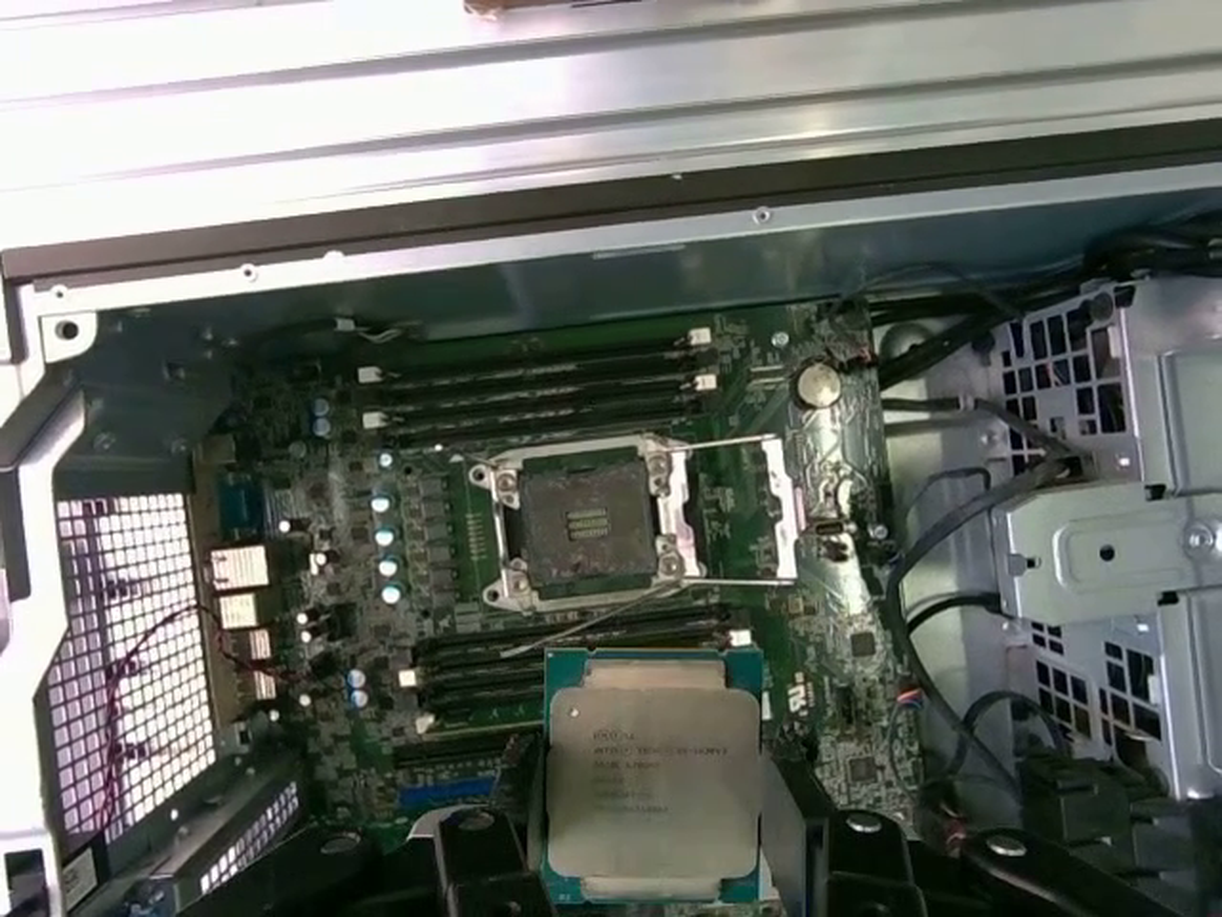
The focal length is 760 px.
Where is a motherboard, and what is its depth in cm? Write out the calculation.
Location: (482, 505)
Edge pixels: (283, 603), (887, 557)
Apparent span = sqrt((887 - 283)^2 + (603 - 557)^2) = 606 px
Physical span: about 28.0 cm
Distance = focal length * physical span / apparent span = 760 * 28.0 / 606 = 35.1 cm
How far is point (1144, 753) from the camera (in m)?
0.293
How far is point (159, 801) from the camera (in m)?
0.267
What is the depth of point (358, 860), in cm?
9.5
